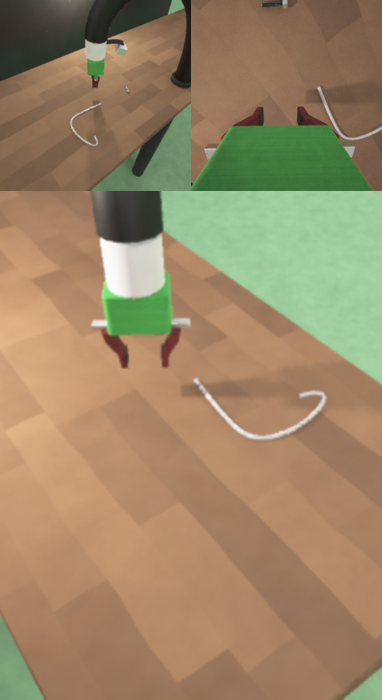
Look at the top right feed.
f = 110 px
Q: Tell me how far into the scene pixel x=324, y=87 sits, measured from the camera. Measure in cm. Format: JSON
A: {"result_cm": 18.9}
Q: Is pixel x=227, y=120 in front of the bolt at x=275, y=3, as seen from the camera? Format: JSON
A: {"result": false}
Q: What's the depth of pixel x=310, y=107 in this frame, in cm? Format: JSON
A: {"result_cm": 20.0}
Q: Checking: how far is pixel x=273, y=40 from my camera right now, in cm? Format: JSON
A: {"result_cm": 15.8}
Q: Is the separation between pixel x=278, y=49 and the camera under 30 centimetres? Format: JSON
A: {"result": true}
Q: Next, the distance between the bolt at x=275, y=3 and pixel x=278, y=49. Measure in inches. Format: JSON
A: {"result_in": 2.0}
